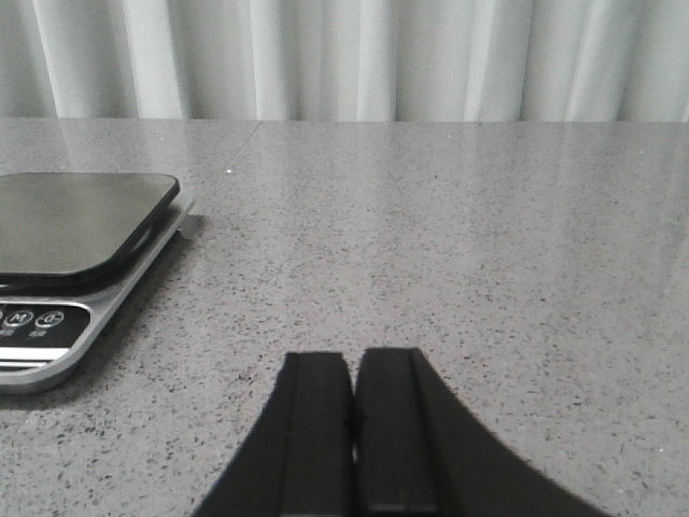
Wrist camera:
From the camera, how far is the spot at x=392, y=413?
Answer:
8.6 centimetres.
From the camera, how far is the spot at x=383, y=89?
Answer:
68.6 centimetres.
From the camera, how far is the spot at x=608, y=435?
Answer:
21.8 centimetres.
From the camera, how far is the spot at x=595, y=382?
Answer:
24.6 centimetres.
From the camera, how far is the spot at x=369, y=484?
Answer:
7.3 centimetres.
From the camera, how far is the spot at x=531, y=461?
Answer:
20.6 centimetres.
